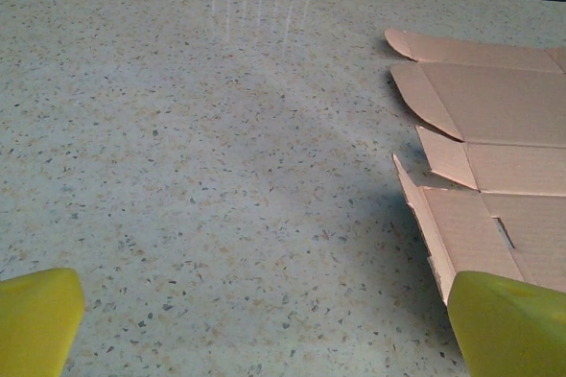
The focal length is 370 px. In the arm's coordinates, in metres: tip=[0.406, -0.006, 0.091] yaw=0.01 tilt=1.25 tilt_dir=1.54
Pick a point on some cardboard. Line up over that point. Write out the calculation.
Cardboard: at (494, 96)
Going straight down, the gripper lands at: (240, 375)
Error right in the picture ≈ 0.198 m
Error up in the picture ≈ 0.209 m
Picture right, in the arm's axes = (cos(yaw), sin(yaw)) = (cos(0.01), sin(0.01)) = (1.000, 0.010)
Picture up, in the arm's axes = (-sin(yaw), cos(yaw)) = (-0.010, 1.000)
Move = error right * picture right + error up * picture up = 0.198 * (1.000, 0.010) + 0.209 * (-0.010, 1.000) = (0.196, 0.211) m
Target = tip + move = (0.406, -0.006) + (0.196, 0.211) = (0.602, 0.205) m
Length of the move = sqrt(0.196^2 + 0.211^2) = 0.288 m
Lined up to begin with (within 0.02 m)? 0.288 >= 0.02, so no
